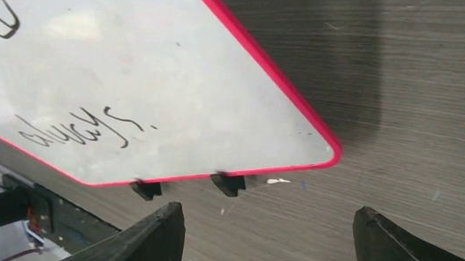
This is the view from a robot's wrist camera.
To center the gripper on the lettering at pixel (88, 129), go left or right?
My answer: left.

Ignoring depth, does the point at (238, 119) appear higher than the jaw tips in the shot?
Yes.

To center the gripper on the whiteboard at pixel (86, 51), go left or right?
My answer: left.

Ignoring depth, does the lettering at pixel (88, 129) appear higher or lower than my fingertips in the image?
The lettering at pixel (88, 129) is higher in the image.

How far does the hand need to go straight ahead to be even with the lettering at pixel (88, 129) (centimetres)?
Looks like 17.7 centimetres.

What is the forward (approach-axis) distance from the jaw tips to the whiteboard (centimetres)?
Estimated 13.4 centimetres.

